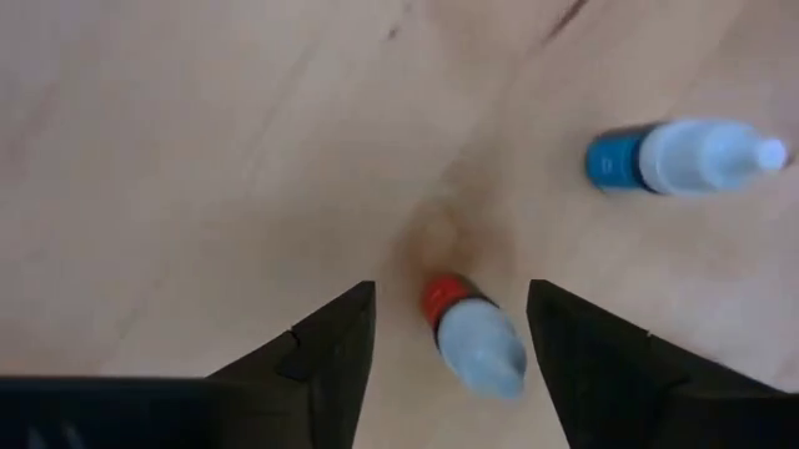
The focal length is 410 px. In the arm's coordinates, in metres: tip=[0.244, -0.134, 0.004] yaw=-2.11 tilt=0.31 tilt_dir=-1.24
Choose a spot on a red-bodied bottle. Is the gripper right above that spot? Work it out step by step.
Red-bodied bottle: pixel (471, 336)
Spot straight below the gripper: (440, 299)
Error right in the image ~ 0.001 m
Error up in the image ~ -0.003 m
Image right, in the arm's axes = (cos(yaw), sin(yaw)) = (cos(-2.11), sin(-2.11)) = (-0.513, -0.858)
Image up, in the arm's axes = (-sin(yaw), cos(yaw)) = (0.858, -0.513)
Move = error right * image right + error up * image up = 0.001 * (-0.513, -0.858) + (-0.003) * (0.858, -0.513) = (-0.003, 0.001) m
Goal = tip + move = (0.244, -0.134) + (-0.003, 0.001) = (0.241, -0.133) m
Distance to move = sqrt((-0.003)**2 + 0.001**2) = 0.003 m
Lined up (within 0.02 m)? 0.003 < 0.02, so yes
